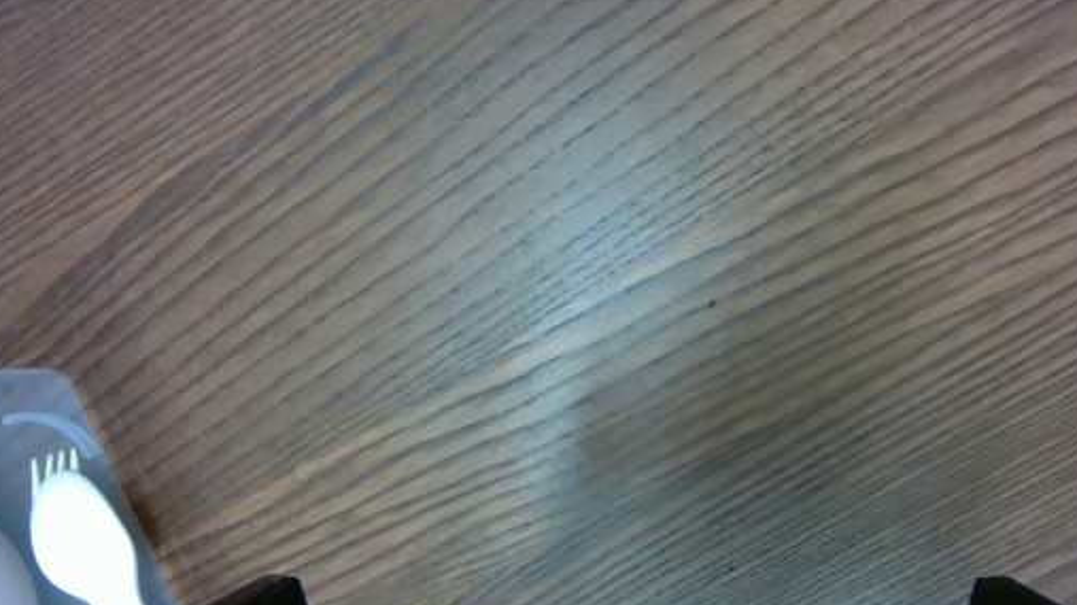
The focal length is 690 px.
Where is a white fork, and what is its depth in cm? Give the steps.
Location: (90, 548)
Endpoints: (52, 581), (127, 537)
Apparent size = √((127 - 52)² + (581 - 537)²) = 87 px
Physical size ≈ 3.3 cm
Depth = focal length · physical size / apparent size = 690 · 3.3 / 87 = 26.2 cm
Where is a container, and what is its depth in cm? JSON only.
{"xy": [13, 410], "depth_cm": 26.8}
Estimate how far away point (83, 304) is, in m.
0.267
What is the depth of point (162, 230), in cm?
26.2
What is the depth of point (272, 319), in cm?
26.2
